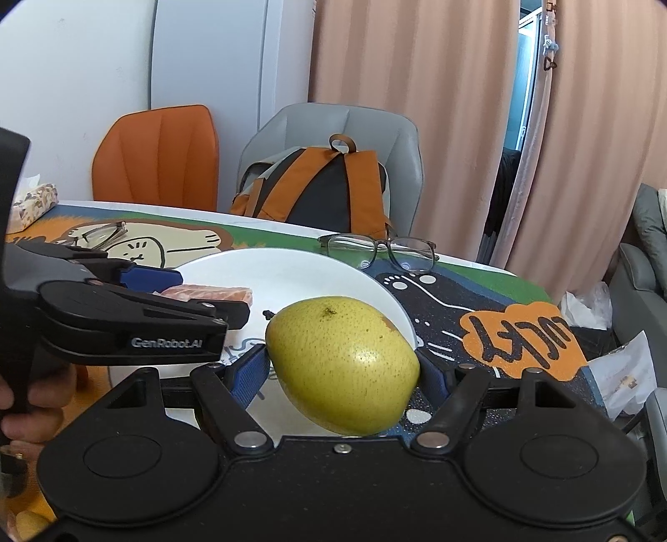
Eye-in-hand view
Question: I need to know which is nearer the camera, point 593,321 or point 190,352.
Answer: point 190,352

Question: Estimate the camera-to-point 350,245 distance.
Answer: 35.2 cm

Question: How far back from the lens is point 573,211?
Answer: 122.4 cm

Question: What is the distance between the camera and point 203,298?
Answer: 18.4 cm

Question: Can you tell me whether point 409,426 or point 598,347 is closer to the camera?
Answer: point 409,426

